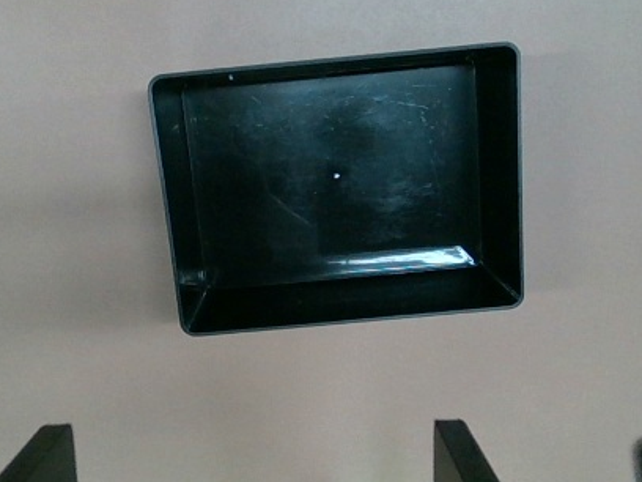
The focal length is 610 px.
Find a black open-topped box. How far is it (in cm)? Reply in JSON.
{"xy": [342, 189], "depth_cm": 64.5}
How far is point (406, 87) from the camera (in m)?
0.62
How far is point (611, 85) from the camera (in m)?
0.62
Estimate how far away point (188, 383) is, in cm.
69.1
